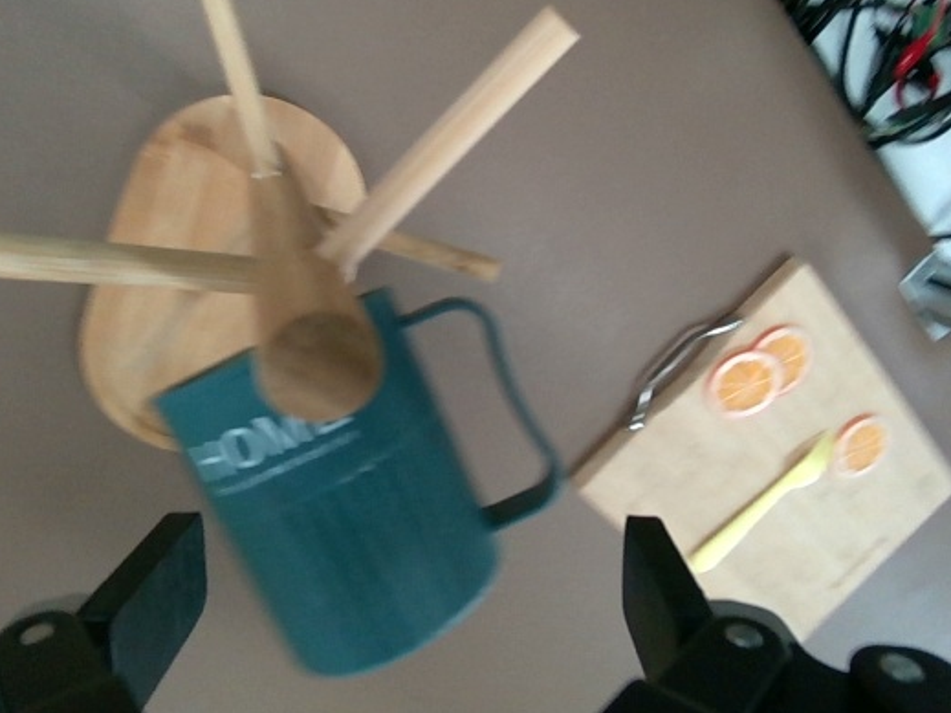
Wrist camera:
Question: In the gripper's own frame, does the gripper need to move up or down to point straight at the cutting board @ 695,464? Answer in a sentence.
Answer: To aim directly at the cutting board @ 695,464, the end effector must shift, in its own frame, down.

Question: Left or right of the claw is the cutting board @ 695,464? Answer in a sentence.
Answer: To reach the cutting board @ 695,464, the hand has to go right.

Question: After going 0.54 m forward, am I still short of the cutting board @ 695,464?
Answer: No

